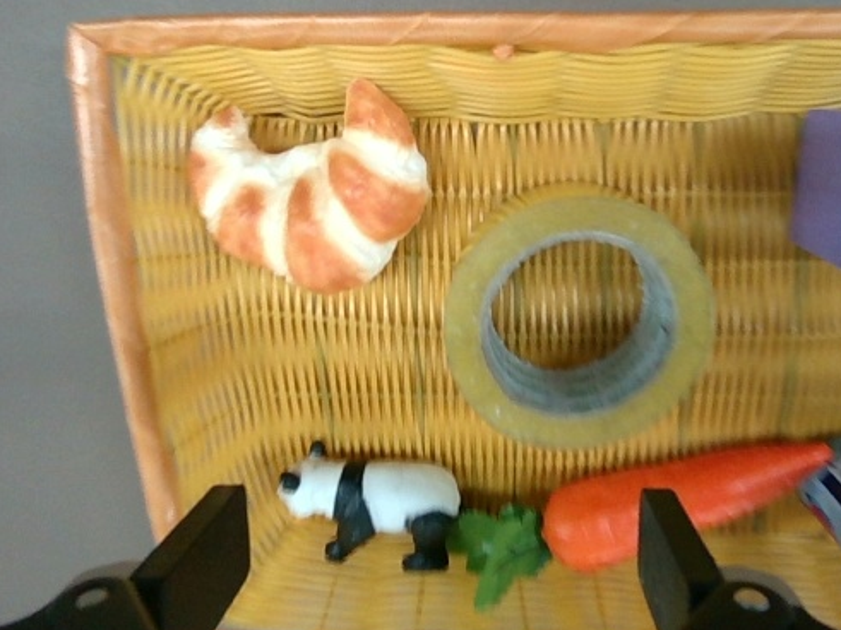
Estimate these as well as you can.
If the camera image is displayed rotated a half-turn, which side, right or left, would the toy panda be on relative to the carrot? Answer: right
Quick one: tapping the toy panda to move it farther from the carrot. right or left side, as seen in the image? Answer: right
Would rotating the camera to the right push the tape further from the centre of view? Answer: no
Would shoving the tape leftward bring it closer to the middle of the picture? Answer: yes
